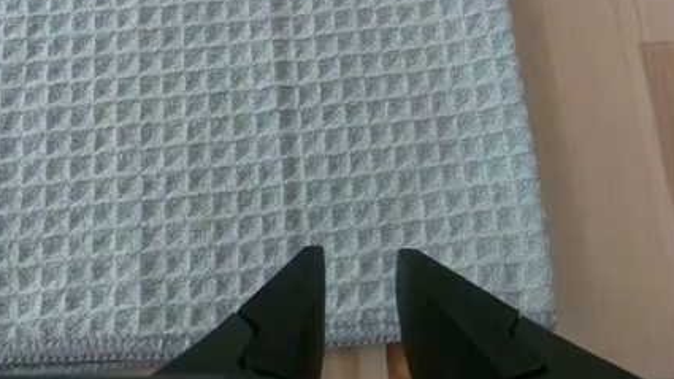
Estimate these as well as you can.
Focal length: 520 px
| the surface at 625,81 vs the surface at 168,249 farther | surface at 625,81 |
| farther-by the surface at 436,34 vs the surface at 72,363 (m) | 0.029 |
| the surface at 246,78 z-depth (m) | 0.158 |
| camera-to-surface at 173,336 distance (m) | 0.140 |
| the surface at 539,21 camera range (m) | 0.172 |
